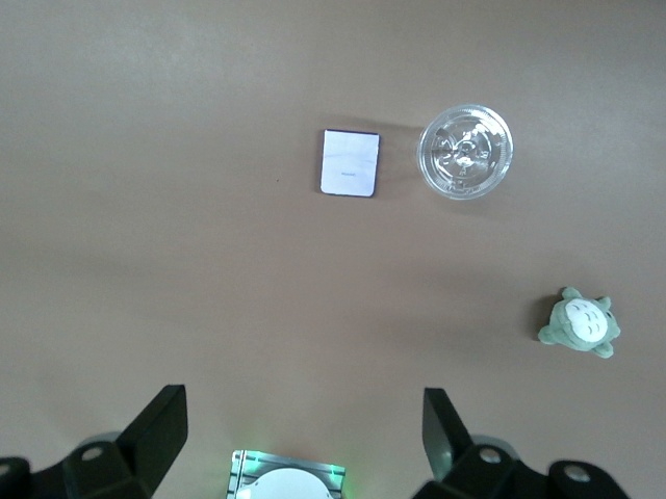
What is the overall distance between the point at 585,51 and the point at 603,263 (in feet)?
0.992

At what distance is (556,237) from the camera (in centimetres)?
59.3

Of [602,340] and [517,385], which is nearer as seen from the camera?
[602,340]

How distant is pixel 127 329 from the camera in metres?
0.633

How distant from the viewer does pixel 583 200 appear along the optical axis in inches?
22.79

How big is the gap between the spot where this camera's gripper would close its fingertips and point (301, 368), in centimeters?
50.6

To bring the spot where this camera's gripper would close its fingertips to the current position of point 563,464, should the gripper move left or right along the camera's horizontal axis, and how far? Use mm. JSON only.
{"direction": "right", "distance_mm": 68}

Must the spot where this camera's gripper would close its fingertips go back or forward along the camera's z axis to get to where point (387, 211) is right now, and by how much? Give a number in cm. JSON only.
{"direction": "forward", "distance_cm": 42.2}

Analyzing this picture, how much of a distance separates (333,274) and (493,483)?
20.38 inches

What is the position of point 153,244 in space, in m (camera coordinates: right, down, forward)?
(-0.271, -0.009, 0.598)

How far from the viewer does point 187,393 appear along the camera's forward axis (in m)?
0.664

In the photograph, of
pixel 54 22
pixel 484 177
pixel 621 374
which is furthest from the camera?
pixel 621 374

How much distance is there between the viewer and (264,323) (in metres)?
0.631

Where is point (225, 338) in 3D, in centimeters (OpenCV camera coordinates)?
(-17.5, 13.8, 63.7)

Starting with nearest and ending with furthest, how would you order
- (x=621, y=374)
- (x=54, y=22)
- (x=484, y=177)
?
(x=484, y=177), (x=54, y=22), (x=621, y=374)

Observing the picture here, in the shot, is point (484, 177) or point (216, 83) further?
point (216, 83)

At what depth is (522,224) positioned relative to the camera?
588 millimetres

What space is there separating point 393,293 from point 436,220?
0.418ft

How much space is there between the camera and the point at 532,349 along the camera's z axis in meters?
0.641

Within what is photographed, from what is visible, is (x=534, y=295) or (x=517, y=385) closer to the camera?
(x=534, y=295)

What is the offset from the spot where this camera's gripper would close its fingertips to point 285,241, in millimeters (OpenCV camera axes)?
(-63, -74, 433)

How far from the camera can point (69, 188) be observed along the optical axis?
0.575 metres

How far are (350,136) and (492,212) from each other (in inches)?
9.22

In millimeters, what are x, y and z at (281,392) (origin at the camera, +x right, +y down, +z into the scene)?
(-89, 233, 663)

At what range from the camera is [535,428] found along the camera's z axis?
26.74 inches

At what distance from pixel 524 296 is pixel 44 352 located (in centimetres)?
77.0

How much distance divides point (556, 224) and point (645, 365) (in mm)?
294
